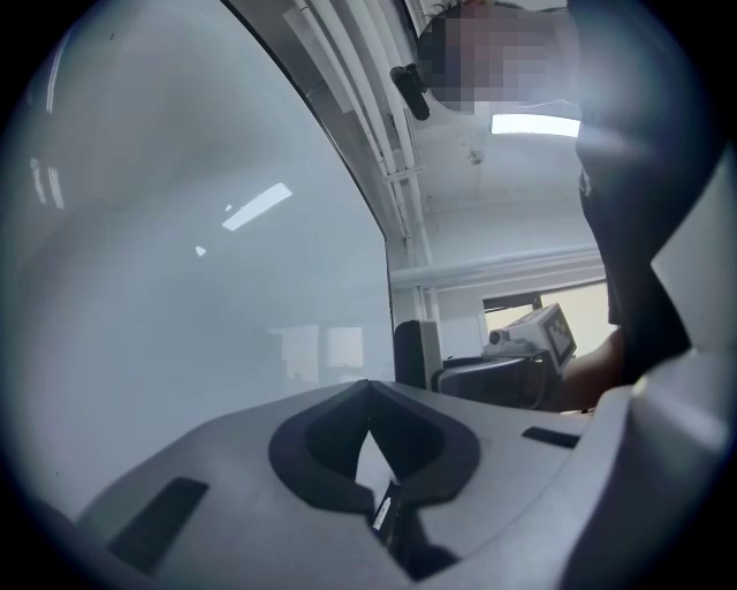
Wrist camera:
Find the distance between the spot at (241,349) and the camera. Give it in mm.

119

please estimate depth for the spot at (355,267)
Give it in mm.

373

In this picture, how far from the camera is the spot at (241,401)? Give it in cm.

10.7

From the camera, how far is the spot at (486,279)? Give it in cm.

208.1

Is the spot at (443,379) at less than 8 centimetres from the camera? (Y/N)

N

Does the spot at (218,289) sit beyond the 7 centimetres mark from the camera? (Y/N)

Y

